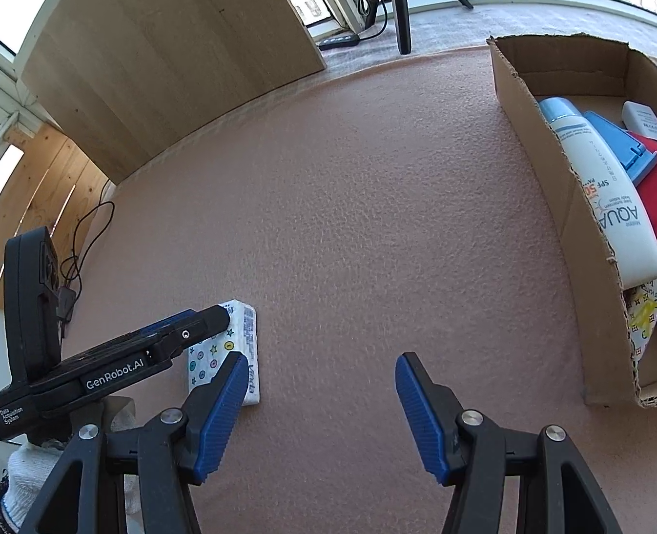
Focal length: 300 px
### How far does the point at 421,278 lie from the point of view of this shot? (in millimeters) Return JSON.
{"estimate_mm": 185}

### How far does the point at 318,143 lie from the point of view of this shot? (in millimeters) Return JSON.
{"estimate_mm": 284}

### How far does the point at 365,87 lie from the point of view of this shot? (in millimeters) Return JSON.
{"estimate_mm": 295}

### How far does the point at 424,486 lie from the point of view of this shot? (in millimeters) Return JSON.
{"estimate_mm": 130}

